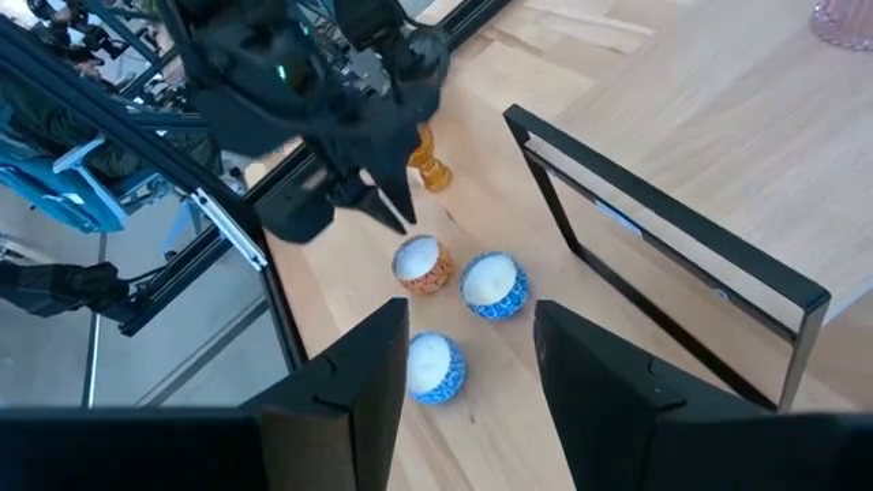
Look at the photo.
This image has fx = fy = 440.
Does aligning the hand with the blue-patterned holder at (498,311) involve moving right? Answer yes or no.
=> Yes.
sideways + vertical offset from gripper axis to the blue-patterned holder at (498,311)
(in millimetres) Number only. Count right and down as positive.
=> [46, 142]
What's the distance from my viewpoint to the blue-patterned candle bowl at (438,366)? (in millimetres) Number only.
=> 389
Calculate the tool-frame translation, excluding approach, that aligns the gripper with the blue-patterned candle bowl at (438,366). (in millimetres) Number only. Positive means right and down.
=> [-8, 182]
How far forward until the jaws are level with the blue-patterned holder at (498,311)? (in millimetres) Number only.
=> 257
